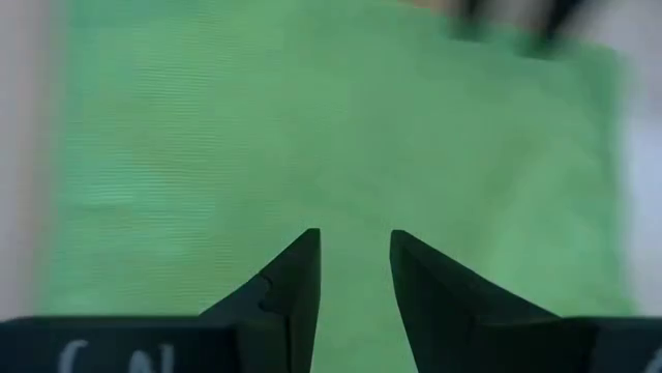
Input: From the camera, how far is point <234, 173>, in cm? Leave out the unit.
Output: 15.6
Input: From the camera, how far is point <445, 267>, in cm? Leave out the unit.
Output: 7.6
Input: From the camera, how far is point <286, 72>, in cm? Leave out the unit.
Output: 16.6
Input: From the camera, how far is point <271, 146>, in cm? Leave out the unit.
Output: 16.1
